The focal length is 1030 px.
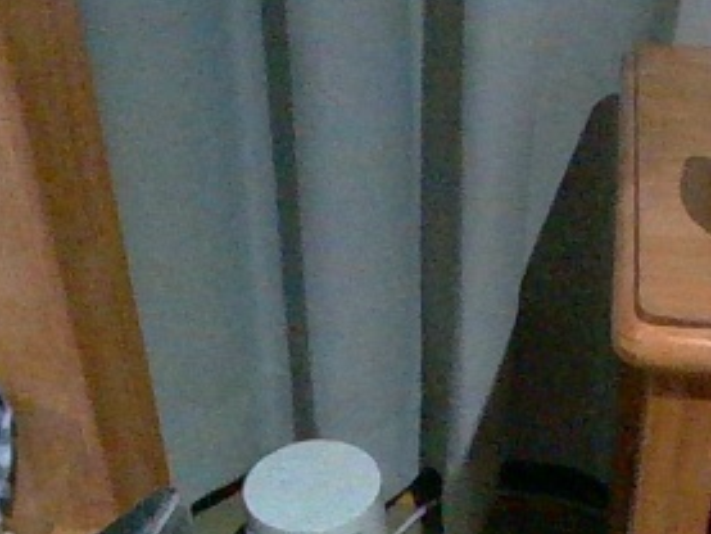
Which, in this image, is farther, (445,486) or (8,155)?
(445,486)

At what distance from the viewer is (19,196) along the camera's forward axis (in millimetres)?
413

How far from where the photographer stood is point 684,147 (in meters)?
0.584

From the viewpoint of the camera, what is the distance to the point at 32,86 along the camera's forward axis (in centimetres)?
40.2

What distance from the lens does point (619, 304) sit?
44.6cm

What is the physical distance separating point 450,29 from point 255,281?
0.307 meters

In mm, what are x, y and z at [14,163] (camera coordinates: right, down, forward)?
(-125, -38, 405)

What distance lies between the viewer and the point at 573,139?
0.825 meters

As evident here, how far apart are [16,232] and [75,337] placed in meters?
0.053

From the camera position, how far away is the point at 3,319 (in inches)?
17.51

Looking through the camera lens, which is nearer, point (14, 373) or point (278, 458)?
point (14, 373)

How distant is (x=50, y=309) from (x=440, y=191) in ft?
1.543

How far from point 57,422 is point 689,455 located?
0.933 feet

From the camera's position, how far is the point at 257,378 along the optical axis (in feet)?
3.303

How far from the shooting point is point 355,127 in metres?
0.799

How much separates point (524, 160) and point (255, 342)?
1.121 ft

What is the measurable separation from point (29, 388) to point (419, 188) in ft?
1.508

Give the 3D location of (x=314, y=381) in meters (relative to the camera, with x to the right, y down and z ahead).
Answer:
(-0.034, 0.102, 0.926)

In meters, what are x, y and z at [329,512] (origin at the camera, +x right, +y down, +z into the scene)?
(-0.019, 0.192, 0.804)

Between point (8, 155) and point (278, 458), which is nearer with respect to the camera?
point (8, 155)

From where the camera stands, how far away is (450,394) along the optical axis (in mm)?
893
